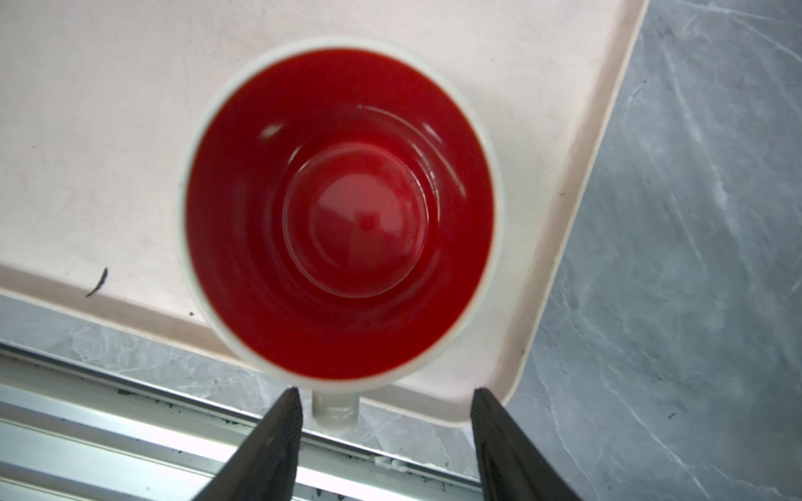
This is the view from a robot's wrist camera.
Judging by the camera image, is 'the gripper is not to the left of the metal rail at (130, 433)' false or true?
true

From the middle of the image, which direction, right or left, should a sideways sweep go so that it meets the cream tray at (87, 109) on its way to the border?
left

